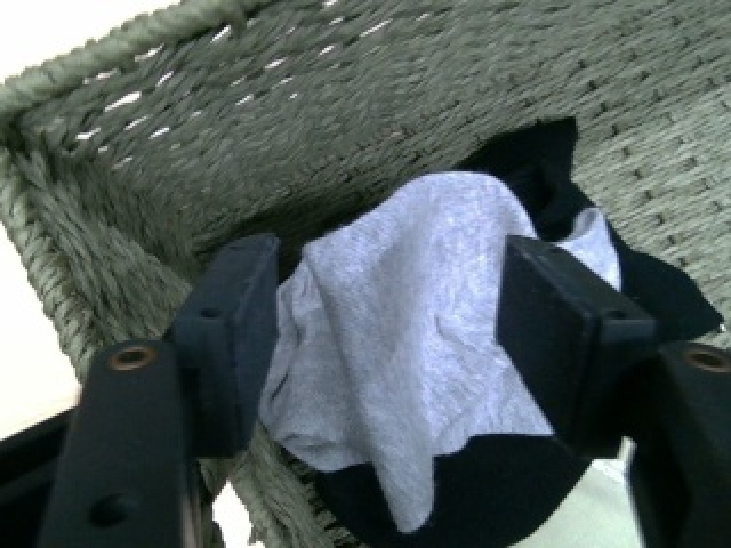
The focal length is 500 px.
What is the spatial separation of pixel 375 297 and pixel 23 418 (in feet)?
0.54

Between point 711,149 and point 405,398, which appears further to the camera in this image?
point 711,149

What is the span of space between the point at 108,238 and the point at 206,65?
4.7 cm

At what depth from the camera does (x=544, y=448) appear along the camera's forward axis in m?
0.17

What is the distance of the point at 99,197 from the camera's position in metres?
0.12

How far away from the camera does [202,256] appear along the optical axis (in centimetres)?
20.0

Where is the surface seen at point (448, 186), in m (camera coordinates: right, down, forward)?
(0.025, -0.027, 0.152)

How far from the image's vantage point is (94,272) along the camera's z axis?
102 mm

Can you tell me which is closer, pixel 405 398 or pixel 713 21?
pixel 405 398

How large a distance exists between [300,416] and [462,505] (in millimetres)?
66

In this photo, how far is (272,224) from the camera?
0.21 m

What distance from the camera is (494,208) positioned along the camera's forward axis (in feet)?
0.50

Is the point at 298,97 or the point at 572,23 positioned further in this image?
the point at 572,23

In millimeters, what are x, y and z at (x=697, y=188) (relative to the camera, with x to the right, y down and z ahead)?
(143, -37, 214)

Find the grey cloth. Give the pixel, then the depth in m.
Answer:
[410,332], 0.148 m

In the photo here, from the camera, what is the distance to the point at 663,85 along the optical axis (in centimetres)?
21.6

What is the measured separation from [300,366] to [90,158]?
3.24 inches

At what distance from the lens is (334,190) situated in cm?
20.9
